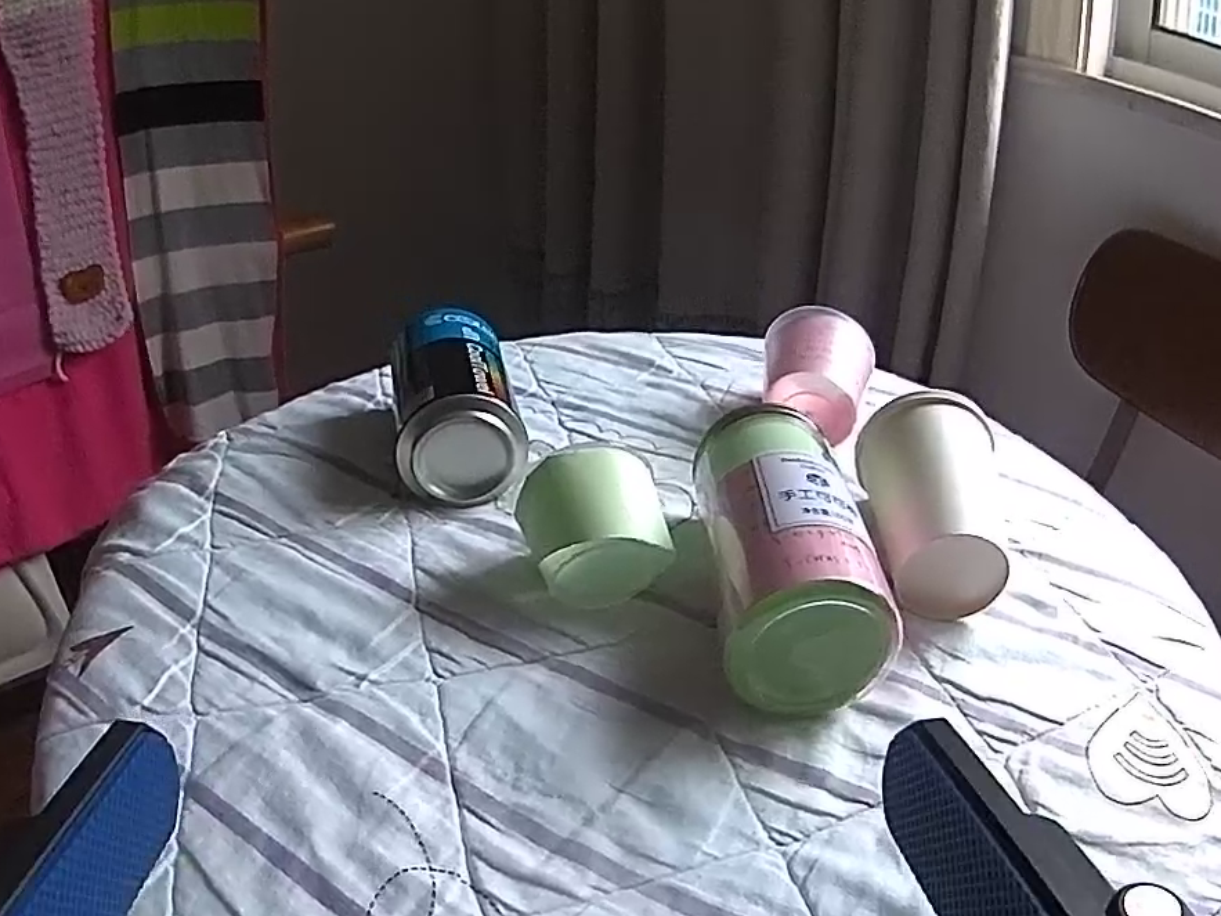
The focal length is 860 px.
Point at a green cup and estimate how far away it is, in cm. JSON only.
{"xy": [589, 530], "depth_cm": 33.2}
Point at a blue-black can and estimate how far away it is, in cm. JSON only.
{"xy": [455, 422], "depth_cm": 39.5}
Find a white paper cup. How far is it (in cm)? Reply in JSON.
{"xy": [929, 498], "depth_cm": 33.3}
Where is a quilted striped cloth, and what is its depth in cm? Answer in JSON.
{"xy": [545, 884], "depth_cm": 24.3}
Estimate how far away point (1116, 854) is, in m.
0.23
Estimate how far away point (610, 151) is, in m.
1.19
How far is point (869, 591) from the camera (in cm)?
27.3
